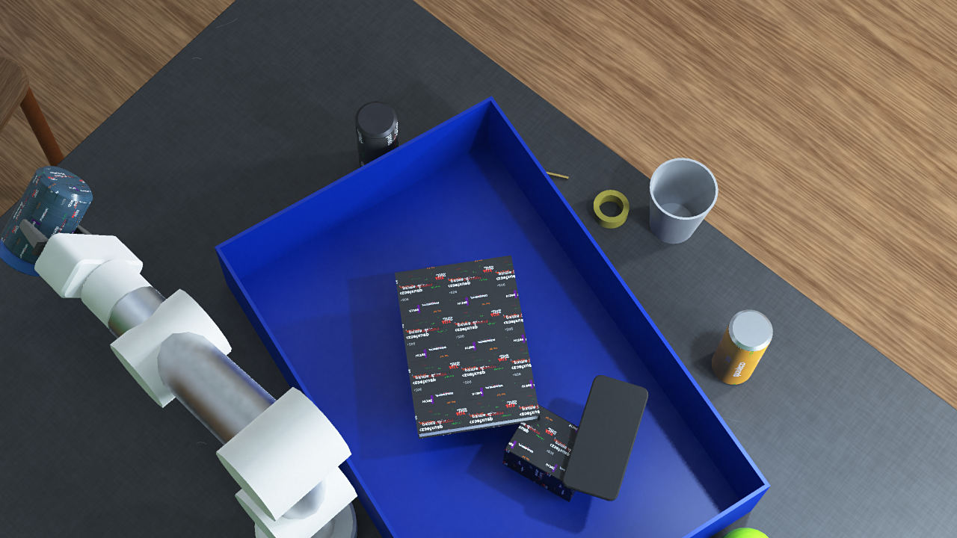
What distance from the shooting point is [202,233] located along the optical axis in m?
2.034

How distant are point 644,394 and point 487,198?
0.368m

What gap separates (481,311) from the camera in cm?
191.6

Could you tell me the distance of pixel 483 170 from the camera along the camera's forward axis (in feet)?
6.810

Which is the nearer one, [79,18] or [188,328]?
[188,328]

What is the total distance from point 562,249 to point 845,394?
1.328 ft

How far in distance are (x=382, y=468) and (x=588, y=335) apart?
0.313 metres

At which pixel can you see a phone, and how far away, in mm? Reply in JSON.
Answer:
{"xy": [605, 438], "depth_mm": 1847}

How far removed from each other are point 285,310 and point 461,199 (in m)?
0.275

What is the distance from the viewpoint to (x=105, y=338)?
197.4 centimetres

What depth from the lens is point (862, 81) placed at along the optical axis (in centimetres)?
312.1

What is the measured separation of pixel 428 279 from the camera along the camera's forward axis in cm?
193.7

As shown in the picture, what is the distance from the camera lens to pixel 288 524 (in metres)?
1.683

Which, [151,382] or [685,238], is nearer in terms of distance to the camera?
[151,382]

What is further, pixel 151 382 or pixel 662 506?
pixel 662 506

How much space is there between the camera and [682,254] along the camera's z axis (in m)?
2.039

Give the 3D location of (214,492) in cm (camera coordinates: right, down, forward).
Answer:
(-32.2, 27.3, 190.1)

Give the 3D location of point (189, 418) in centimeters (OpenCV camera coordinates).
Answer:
(-35.9, 18.5, 193.7)
